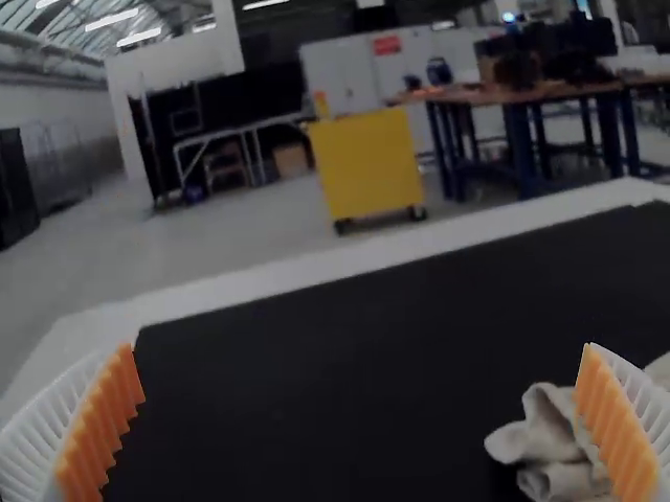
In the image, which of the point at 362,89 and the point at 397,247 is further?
the point at 362,89

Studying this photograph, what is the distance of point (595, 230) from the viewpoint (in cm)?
88.2

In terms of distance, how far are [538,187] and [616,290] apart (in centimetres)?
351.9

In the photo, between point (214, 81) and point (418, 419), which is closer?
point (418, 419)

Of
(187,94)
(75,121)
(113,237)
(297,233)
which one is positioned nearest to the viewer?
(297,233)

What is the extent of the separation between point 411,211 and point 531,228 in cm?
326.0

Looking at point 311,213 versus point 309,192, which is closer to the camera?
point 311,213

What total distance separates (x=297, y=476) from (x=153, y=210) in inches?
270.01

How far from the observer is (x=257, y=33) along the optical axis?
6872mm

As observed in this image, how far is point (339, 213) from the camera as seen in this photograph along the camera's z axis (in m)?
4.010

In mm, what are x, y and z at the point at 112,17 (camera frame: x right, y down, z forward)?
(-3839, -3776, 7373)

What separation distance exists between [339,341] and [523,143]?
299.3 cm

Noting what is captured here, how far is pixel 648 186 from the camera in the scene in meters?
1.127

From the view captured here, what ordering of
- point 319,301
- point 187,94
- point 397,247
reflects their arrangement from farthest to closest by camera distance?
point 187,94 → point 397,247 → point 319,301

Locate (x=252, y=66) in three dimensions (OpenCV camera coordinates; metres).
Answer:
(-1.370, -2.471, 6.844)

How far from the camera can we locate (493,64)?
128.51 inches

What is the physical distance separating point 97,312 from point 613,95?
3.334 m

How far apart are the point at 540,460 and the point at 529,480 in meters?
0.019

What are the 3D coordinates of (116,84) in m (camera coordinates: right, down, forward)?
(-3.559, -2.585, 7.358)

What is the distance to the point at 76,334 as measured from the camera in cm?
90.9

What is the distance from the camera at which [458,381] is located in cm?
55.5

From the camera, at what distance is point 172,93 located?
659.5 cm

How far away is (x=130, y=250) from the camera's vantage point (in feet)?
16.612
